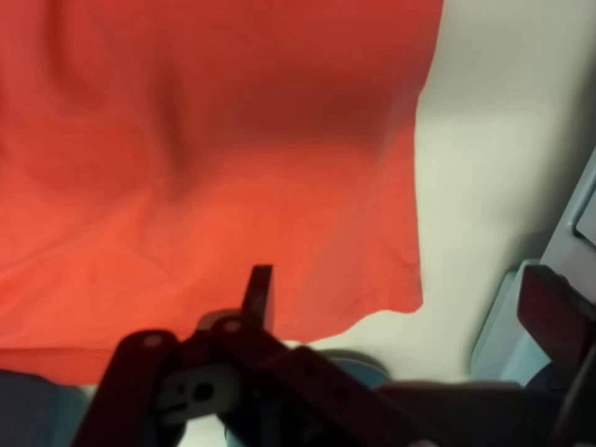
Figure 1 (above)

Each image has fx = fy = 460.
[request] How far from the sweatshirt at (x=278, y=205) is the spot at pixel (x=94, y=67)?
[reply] They're about 9.2 cm apart.
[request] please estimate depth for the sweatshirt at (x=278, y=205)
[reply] It's roughly 21.0 cm from the lens.
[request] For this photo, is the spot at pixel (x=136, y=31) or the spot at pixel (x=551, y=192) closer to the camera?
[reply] Going with the spot at pixel (x=136, y=31).
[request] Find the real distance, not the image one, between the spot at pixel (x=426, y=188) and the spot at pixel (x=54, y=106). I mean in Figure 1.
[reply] Close to 17.7 cm.
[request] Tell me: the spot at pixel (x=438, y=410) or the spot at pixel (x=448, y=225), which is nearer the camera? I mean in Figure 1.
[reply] The spot at pixel (x=438, y=410) is the nearer one.
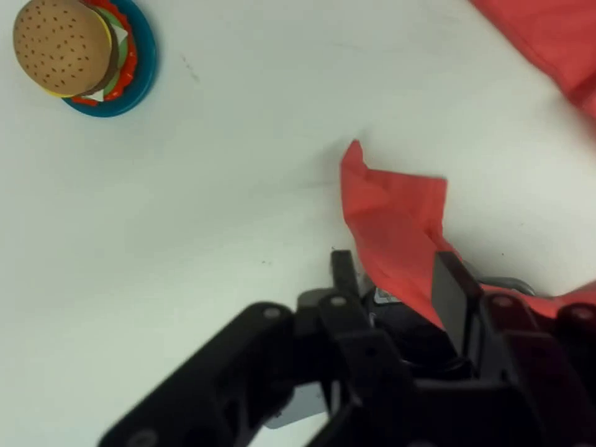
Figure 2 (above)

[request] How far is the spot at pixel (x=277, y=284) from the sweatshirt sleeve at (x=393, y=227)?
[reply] The distance is about 11.9 cm.
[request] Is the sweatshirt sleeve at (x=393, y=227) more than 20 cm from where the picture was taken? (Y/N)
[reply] Y
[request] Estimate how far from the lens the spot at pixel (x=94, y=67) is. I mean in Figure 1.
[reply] That's 15.6 cm.
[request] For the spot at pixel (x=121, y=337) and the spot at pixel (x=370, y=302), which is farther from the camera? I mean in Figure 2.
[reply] The spot at pixel (x=121, y=337) is further away.
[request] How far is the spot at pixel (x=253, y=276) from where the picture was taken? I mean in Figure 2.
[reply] Estimated at 38.9 cm.
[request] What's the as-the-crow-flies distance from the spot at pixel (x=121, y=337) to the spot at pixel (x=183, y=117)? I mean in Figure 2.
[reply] I get 20.8 cm.
